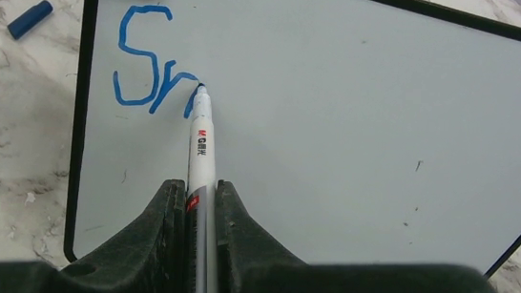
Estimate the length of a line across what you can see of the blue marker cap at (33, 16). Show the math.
Physical span ≈ 4.1 cm
Edge pixels: (10, 33), (50, 4)
Apparent span = √((50 − 10)² + (33 − 4)²) = 49 px
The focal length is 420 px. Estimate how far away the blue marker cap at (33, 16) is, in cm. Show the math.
Depth = focal length × physical span / apparent span = 420 × 4.1 / 49 = 35.1 cm
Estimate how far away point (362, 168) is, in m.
0.23
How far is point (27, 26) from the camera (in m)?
0.33
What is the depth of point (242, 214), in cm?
10.9
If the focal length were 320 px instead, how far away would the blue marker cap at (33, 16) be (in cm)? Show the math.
Depth = focal length × physical span / apparent span = 320 × 4.1 / 49 = 26.8 cm
